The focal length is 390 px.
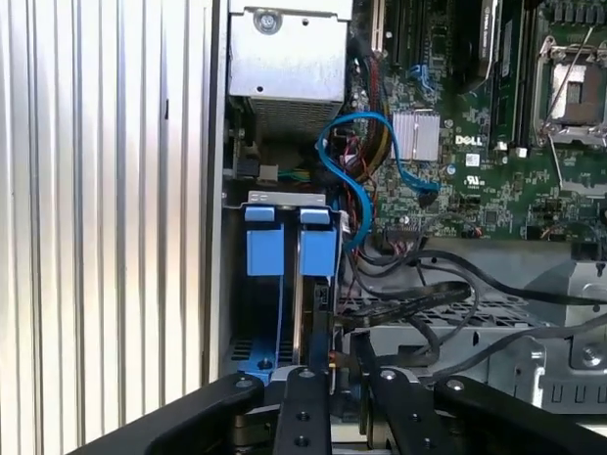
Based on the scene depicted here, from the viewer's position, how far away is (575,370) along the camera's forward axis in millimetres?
299

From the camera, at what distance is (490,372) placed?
290 millimetres

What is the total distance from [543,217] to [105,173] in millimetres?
420

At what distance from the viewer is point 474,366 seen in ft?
0.952

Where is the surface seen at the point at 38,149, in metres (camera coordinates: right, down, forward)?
(-0.241, -0.071, 0.351)

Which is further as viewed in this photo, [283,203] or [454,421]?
[283,203]

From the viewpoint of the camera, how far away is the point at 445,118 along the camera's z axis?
0.359 m

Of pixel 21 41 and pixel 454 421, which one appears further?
pixel 21 41

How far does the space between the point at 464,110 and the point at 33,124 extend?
39.5 cm

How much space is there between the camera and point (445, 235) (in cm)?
36.8

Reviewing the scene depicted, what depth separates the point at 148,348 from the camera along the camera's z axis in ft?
1.221

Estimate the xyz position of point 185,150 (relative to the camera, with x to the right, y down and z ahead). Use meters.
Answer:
(-0.111, -0.073, 0.366)

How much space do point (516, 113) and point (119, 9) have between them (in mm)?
369

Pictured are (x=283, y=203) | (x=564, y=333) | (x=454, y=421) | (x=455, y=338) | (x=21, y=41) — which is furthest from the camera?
(x=21, y=41)

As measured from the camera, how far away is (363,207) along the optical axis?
255 mm

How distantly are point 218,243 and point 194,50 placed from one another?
239 millimetres

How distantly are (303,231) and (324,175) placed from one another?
3.44 inches

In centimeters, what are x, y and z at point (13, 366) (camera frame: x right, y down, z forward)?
(-27.3, 13.1, 36.1)

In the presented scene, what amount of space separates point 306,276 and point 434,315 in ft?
0.484

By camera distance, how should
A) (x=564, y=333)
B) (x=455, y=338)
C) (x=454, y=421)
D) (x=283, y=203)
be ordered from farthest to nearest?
(x=455, y=338)
(x=564, y=333)
(x=283, y=203)
(x=454, y=421)

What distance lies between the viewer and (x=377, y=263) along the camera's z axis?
1.188ft

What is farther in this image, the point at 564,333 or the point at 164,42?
the point at 164,42

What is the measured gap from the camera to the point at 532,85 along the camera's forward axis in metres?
0.354
